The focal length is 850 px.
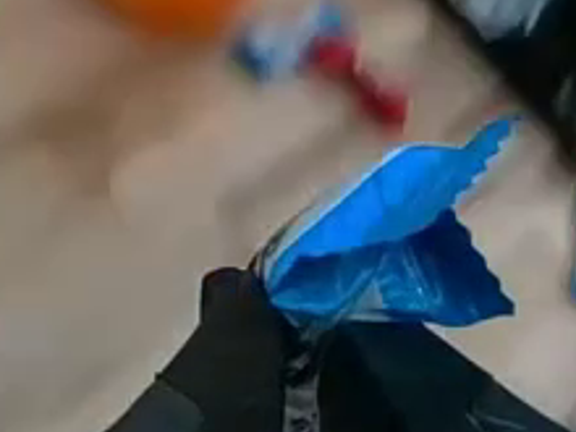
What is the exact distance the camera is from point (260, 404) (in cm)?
7.1

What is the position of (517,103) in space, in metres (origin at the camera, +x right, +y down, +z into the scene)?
(0.171, -0.085, 0.649)

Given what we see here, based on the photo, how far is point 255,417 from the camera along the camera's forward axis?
0.227 ft

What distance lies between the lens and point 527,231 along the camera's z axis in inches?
23.00

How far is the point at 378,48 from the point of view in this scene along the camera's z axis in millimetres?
603

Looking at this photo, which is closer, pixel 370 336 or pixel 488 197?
pixel 370 336

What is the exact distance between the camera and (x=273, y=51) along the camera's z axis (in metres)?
0.536

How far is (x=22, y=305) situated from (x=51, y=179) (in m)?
0.071

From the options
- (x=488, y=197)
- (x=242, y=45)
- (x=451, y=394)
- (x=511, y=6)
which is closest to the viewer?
(x=451, y=394)

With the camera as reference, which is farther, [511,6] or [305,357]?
[511,6]

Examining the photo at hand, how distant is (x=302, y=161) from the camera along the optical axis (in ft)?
1.695

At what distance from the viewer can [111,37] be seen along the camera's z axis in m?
0.490

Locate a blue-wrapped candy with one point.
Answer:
(386, 242)

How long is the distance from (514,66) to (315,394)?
0.592 meters

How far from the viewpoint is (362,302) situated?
0.097 meters

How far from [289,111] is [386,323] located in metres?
0.446

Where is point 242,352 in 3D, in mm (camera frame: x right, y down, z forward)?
(-5, 13, 82)

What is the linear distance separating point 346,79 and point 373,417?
19.68 inches
